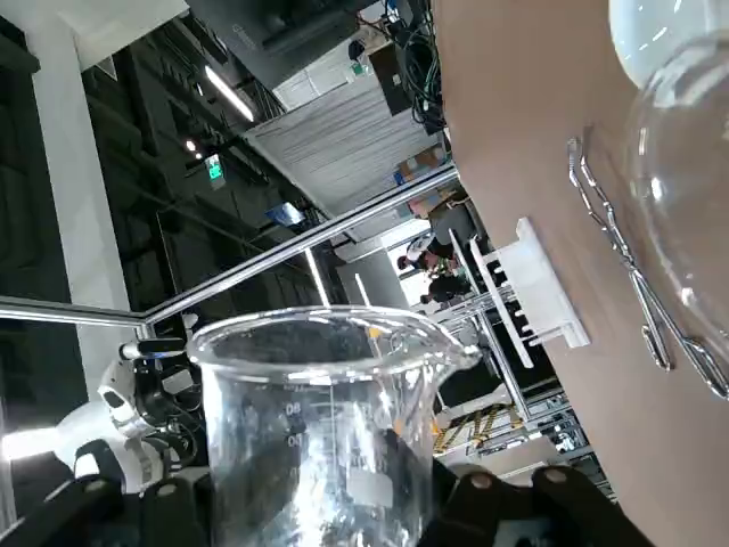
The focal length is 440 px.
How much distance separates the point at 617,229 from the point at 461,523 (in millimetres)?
355

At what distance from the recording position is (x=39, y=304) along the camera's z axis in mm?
1106

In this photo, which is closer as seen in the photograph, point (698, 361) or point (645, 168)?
point (645, 168)

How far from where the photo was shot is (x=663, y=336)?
1.276 feet

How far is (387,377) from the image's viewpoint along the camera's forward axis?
0.342 ft

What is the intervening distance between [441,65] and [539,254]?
1.352ft

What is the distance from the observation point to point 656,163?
0.12m

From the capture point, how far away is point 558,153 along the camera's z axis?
0.45m

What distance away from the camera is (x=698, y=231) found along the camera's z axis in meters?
0.12

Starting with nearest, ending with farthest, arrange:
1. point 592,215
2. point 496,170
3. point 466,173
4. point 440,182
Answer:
point 592,215 → point 496,170 → point 466,173 → point 440,182

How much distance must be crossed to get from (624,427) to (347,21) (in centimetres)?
100.1

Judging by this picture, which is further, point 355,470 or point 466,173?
point 466,173

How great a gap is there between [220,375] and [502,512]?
2.77 inches

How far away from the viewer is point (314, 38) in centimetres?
103.9

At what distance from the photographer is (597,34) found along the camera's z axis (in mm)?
287

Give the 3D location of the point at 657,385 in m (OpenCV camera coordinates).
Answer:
(0.305, 0.116, 0.458)

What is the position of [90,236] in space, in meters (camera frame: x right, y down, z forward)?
(-1.784, -0.252, 2.835)
